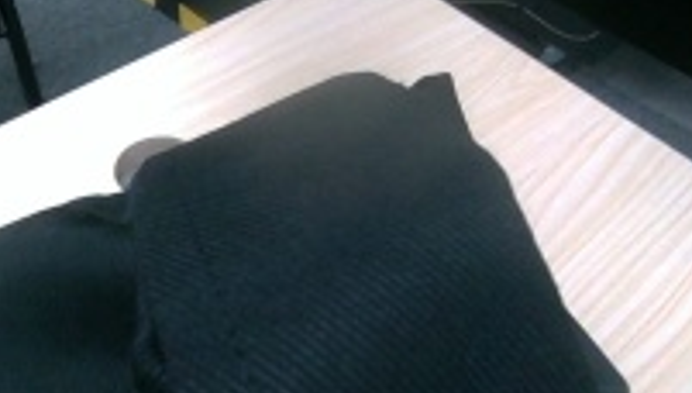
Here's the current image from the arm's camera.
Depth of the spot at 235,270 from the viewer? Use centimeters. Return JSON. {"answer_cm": 8}
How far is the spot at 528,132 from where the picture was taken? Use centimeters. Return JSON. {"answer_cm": 47}
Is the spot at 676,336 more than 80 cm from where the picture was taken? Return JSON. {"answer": false}
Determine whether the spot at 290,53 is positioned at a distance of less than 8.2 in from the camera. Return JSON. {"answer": false}
